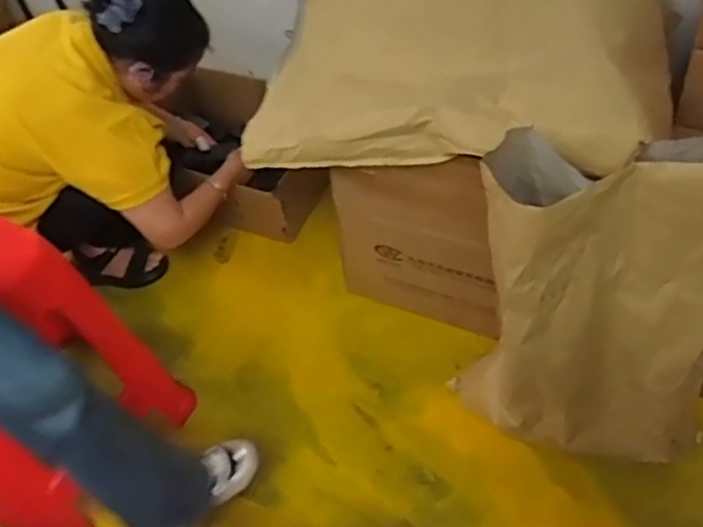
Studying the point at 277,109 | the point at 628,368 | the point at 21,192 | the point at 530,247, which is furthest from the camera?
the point at 21,192

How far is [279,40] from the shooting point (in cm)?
160.2

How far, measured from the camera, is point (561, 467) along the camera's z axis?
1262 mm

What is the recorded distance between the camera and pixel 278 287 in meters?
1.672

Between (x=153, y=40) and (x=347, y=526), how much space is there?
1.002 meters

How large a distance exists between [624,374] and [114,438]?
806mm

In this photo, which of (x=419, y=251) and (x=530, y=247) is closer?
(x=530, y=247)

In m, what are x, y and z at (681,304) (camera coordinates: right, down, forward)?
(0.481, 0.060, 0.992)

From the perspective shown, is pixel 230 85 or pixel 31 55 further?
pixel 230 85

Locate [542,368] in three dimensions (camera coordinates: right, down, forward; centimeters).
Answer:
(31.6, 17.4, 113.7)

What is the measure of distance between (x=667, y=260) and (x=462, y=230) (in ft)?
1.293

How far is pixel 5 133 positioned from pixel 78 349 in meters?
0.443

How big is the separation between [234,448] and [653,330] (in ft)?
2.401

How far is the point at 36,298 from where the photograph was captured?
3.620 ft

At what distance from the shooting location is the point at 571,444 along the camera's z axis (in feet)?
4.056

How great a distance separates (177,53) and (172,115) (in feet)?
1.018

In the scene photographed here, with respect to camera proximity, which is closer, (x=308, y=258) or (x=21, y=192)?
(x=21, y=192)

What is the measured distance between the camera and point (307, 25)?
130.6cm

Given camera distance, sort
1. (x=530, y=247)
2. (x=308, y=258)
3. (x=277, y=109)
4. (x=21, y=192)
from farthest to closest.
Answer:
(x=308, y=258), (x=21, y=192), (x=277, y=109), (x=530, y=247)

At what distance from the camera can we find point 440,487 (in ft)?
4.250

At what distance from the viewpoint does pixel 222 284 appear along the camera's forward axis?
169.1 centimetres

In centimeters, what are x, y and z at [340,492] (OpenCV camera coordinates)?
(-2.1, 43.6, 132.4)

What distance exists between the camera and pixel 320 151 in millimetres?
1187
